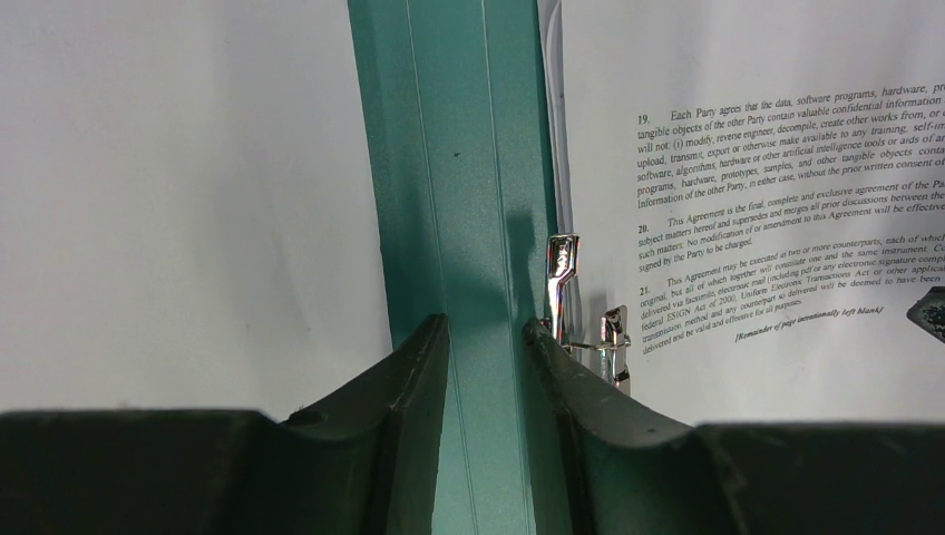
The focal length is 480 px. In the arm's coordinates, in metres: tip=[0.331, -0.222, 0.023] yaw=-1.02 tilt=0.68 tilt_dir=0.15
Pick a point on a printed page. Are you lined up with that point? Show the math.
Printed page: pixel (756, 108)
Where the gripper would land, going straight down: (474, 322)
Offset right in the picture ≈ 0.100 m
Offset up in the picture ≈ 0.068 m
Picture right, in the arm's axes = (cos(yaw), sin(yaw)) = (cos(-1.02), sin(-1.02)) = (0.523, -0.852)
Picture up, in the arm's axes = (-sin(yaw), cos(yaw)) = (0.852, 0.523)
Move = offset right × picture right + offset up × picture up = 0.100 × (0.523, -0.852) + 0.068 × (0.852, 0.523) = (0.110, -0.050) m
Target = tip + move = (0.331, -0.222) + (0.110, -0.050) = (0.441, -0.272) m
Distance to move = √(0.110² + (-0.050)²) = 0.121 m
Lined up (within 0.02 m)? 0.121 ≥ 0.02, so no
